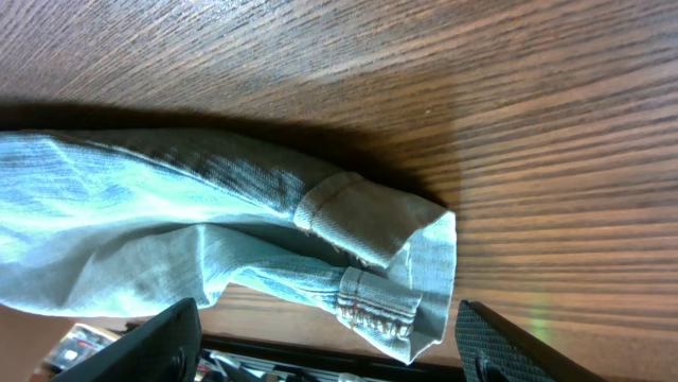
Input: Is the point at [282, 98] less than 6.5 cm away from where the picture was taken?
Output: No.
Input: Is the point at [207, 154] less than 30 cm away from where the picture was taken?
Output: Yes.
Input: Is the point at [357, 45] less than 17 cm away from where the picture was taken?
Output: Yes.
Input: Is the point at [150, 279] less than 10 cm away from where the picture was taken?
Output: No.
